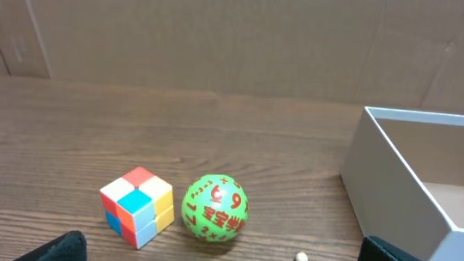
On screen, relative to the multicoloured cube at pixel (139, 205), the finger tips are lower.
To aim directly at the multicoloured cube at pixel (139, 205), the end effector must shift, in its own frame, down.
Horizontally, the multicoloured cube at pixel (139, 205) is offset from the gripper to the left.
